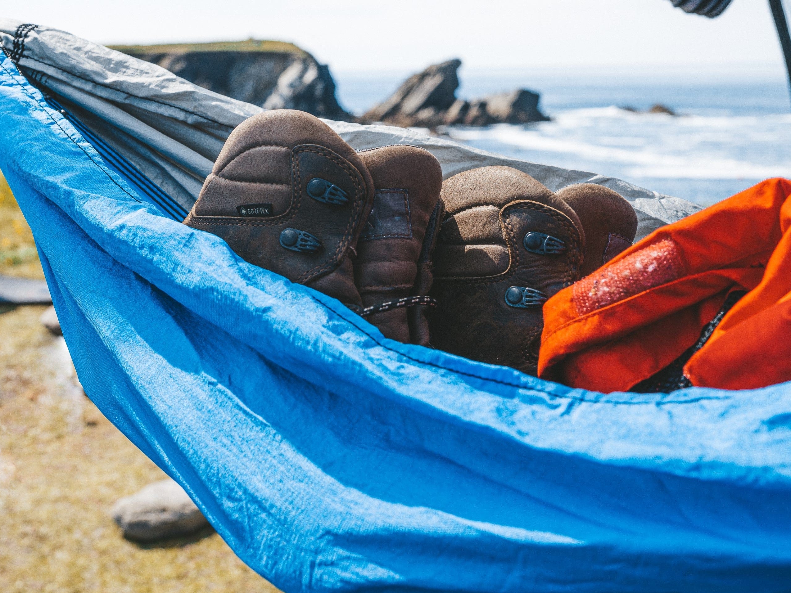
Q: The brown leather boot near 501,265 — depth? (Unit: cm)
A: roughly 68.1 cm
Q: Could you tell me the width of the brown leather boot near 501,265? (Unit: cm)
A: roughly 11.0 cm
